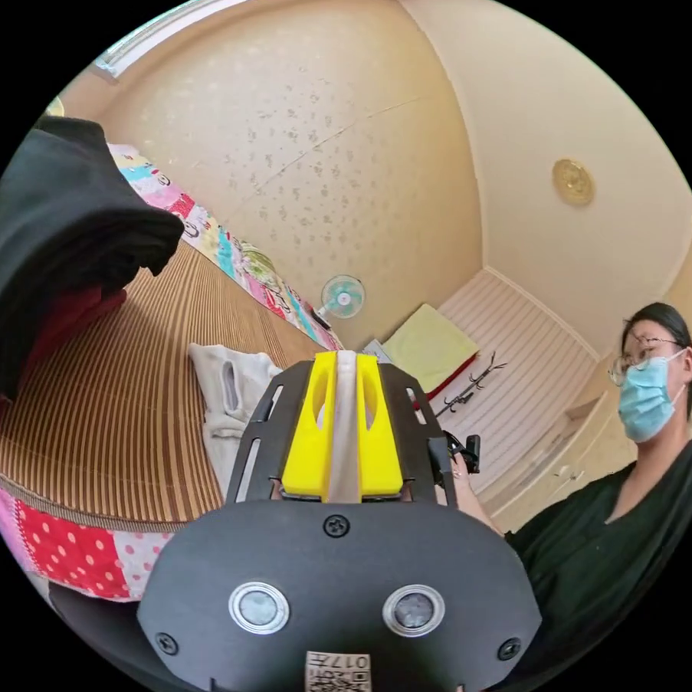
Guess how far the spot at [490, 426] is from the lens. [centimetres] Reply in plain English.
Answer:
The distance from the camera to the spot at [490, 426] is 233.0 cm.
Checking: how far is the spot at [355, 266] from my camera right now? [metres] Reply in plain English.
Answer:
The z-distance from the camera to the spot at [355, 266] is 2.138 m.
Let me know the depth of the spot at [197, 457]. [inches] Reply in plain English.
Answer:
The camera sees the spot at [197, 457] at a depth of 9.3 in.
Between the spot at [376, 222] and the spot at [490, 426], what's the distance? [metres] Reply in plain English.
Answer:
The spot at [376, 222] and the spot at [490, 426] sit about 2.773 m from each other.
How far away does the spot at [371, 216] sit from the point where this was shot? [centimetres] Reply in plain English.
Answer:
The spot at [371, 216] has a depth from the camera of 184.9 cm.
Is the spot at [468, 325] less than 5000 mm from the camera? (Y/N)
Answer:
Y
